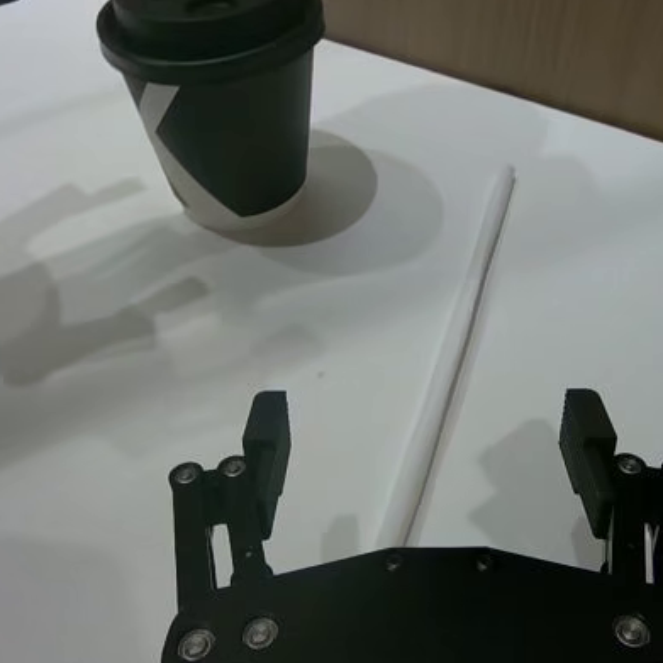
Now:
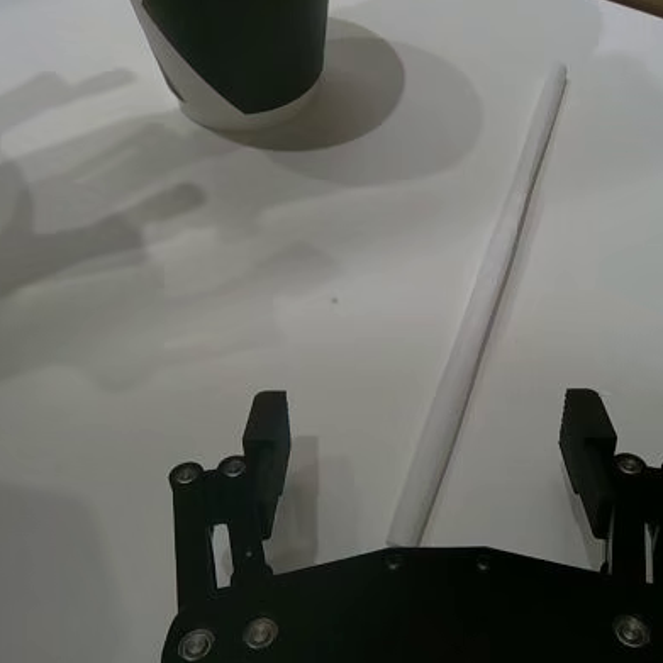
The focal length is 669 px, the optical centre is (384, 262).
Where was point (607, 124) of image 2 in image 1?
[551, 215]
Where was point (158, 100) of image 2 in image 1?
[165, 206]
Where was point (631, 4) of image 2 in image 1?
[570, 110]
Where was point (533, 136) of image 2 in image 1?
[487, 227]
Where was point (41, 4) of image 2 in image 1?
[62, 124]
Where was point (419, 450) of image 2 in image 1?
[393, 498]
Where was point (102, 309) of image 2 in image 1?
[121, 387]
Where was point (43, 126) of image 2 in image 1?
[66, 231]
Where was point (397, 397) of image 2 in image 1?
[374, 454]
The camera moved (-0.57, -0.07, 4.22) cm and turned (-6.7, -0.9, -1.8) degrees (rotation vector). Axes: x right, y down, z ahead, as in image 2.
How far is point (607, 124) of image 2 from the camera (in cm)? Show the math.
In image 1: (551, 215)
Lens distortion: small
Without the rotation = (551, 215) rotated by (6.7, 0.9, 1.8) degrees = (567, 141)
Shift in x = 567 - 607 = -40 px
Pixels from centre = 567 - 384 = 183 px
Depth = (focal length × move right - pixels from centre × move ahead) / shift = (669 × (-0.57) - 183 × 4.22) / (-40) = (-381.33 - 772.26) / (-40) = -1153.59 / (-40) = 28.8 cm
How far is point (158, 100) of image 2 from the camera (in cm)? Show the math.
In image 1: (165, 206)
Lens distortion: small
Without the rotation = (165, 206) rotated by (6.7, 0.9, 1.8) degrees = (176, 120)
Shift in y = 120 - 100 = 20 px
Pixels from centre = 120 - 262 = -142 px
Depth = (focal length × move down - pixels from centre × move ahead) / shift = (669 × (-0.07) - (-142) × 4.22) / 20 = (-46.83 - (-599.24)) / 20 = 552.41 / 20 = 27.6 cm
